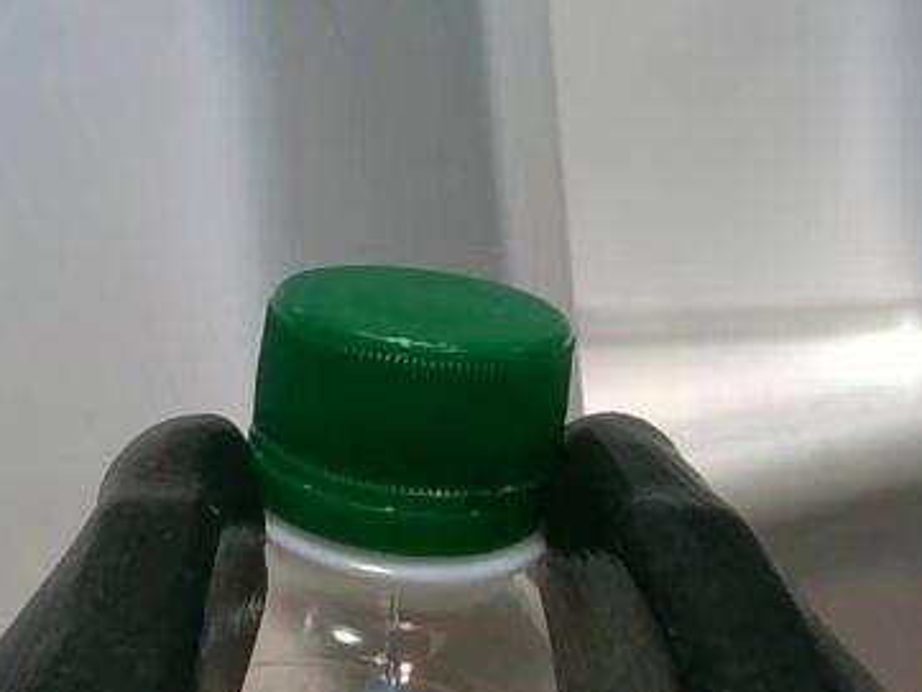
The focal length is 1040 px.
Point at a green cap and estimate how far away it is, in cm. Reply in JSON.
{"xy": [412, 404], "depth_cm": 8.4}
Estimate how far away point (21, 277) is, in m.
0.16
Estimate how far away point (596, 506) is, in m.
0.08
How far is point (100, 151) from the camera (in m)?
0.17
